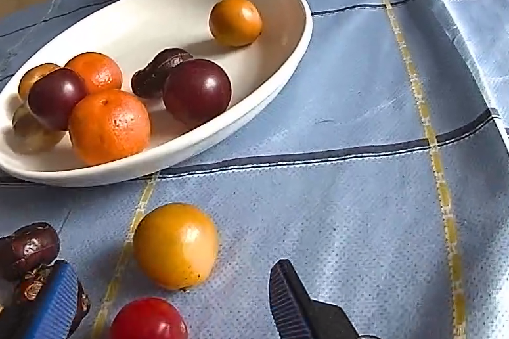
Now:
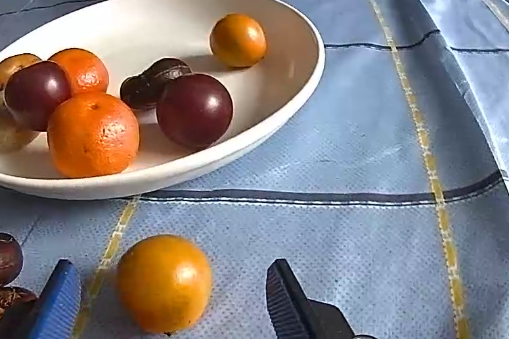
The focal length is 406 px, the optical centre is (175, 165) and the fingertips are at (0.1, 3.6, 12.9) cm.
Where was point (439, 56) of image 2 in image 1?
[430, 6]
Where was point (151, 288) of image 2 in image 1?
[162, 251]
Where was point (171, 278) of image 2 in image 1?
[178, 240]
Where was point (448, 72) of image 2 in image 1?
[439, 21]
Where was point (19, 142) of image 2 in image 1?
[48, 142]
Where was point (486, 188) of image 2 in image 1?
[478, 127]
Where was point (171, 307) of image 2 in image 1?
[182, 266]
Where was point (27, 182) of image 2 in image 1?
[56, 175]
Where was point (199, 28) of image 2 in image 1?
[200, 15]
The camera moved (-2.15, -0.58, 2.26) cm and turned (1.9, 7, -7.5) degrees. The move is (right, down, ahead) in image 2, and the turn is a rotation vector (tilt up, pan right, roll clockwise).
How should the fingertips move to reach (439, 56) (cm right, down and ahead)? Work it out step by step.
Same point in image 1: (430, 6)
Lens distortion: too large to triangulate
Estimated depth ~ 24.3 cm
Right of the camera ~ 19.3 cm
Down from the camera ~ -8.0 cm
From the fingertips = (right, down, depth) - fingertips = (19.3, -8.0, 24.3) - (0.1, 3.6, 12.9) = (19.2, -11.6, 11.4) cm
If I closed now, would that point be between the fingertips? no
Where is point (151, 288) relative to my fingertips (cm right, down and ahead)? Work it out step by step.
Same point in image 1: (162, 251)
Lens distortion: small
Corrected for the turn = (162, 251) rotated by (-1.9, -7, 7.5) degrees = (99, 261)
Shift in x = 99 - 151 = -52 px
Pixels from centre = 99 - 175 = -76 px
Depth = (focal length * move right - pixels from centre * move ahead) / shift = (406 * (-2.15) - (-76) * 2.26) / (-52) = (-872.9 - (-171.76)) / (-52) = -701.14 / (-52) = 13.5 cm
Right of the camera = (x - centre x) * depth / focal length = (151 - 175) * 13.5 / 406 = -0.8 cm
Down from the camera = (y - centre y) * depth / focal length = (288 - 165) * 13.5 / 406 = 4.1 cm
From the fingertips = (right, down, depth) - fingertips = (-0.8, 4.1, 13.5) - (0.1, 3.6, 12.9) = (-0.9, 0.5, 0.6) cm
If I closed now, would that point be between the fingertips? yes
